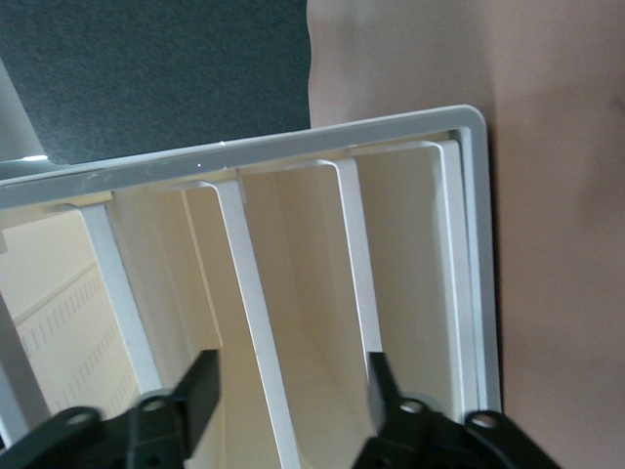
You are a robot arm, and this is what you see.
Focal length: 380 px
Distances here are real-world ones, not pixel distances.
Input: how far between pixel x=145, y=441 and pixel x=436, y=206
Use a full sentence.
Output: In the real scene, pixel x=145, y=441 and pixel x=436, y=206 are separated by 21.6 cm, point to point.
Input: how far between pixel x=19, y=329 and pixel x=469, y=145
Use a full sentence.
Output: In the real scene, pixel x=19, y=329 and pixel x=469, y=145 are separated by 27.3 cm, point to point.
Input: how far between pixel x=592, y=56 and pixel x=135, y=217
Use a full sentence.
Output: In the real scene, pixel x=592, y=56 and pixel x=135, y=217 are separated by 24.6 cm, point to point.
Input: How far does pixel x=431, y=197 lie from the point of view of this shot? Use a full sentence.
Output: From where the picture was taken, pixel x=431, y=197 is about 25.8 cm away.
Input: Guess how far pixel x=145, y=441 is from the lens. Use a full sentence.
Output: Seen from the camera, pixel x=145, y=441 lies at a depth of 9.1 cm.
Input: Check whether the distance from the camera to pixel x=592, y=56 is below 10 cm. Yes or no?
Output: no
